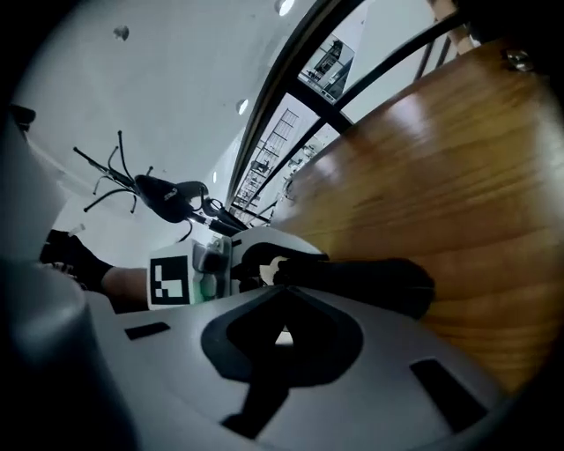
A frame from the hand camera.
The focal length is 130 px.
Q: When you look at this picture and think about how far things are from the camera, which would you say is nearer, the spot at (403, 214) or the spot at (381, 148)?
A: Closer: the spot at (403, 214)
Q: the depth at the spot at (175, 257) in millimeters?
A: I'd say 118 millimeters.
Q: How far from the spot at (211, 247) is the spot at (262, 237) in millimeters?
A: That's roughly 61 millimeters.
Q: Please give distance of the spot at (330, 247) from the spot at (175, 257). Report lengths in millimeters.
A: ~228 millimeters
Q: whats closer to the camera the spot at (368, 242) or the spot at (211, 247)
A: Pretty sure it's the spot at (211, 247).
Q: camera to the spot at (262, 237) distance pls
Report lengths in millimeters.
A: The spot at (262, 237) sits about 151 millimeters away.
